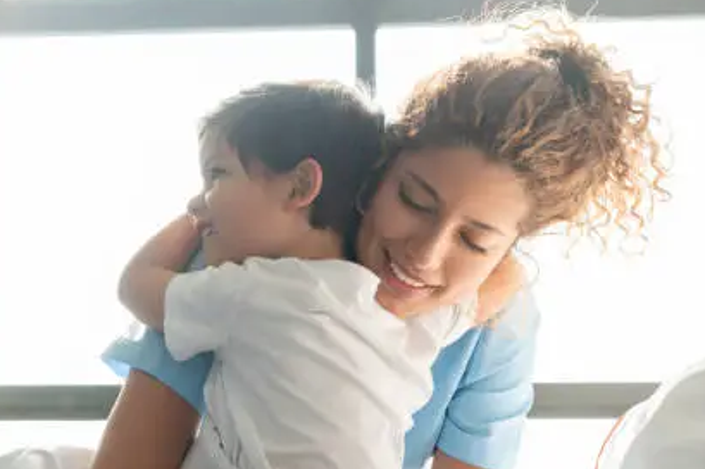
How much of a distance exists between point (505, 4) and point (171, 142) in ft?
2.71

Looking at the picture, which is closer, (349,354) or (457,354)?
(349,354)

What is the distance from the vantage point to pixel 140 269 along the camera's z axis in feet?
4.40

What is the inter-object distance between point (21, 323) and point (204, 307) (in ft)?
5.01

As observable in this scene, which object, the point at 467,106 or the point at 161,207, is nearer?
the point at 467,106

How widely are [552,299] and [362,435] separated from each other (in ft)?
4.58

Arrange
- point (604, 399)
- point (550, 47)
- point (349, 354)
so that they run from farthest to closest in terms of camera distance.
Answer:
point (604, 399) → point (550, 47) → point (349, 354)

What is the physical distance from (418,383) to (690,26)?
1.57 meters

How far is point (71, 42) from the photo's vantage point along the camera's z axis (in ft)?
8.69

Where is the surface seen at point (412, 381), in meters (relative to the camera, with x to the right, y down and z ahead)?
(0.07, 0.17, 1.31)

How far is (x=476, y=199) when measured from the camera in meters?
1.36

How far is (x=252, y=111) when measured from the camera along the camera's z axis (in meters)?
1.35

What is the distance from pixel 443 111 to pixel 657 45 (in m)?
1.35

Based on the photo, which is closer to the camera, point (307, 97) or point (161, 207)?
point (307, 97)

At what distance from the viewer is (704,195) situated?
2.56 meters

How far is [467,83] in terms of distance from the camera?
1.40 m

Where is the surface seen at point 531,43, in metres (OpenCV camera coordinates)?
(0.23, -0.25, 1.49)

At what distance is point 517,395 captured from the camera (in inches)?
65.7

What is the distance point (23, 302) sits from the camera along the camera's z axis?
263 cm

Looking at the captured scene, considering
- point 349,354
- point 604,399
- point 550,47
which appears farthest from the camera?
point 604,399

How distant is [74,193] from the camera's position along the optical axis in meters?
2.64

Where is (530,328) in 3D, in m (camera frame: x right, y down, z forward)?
(0.26, 0.14, 1.65)

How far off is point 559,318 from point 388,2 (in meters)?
0.81
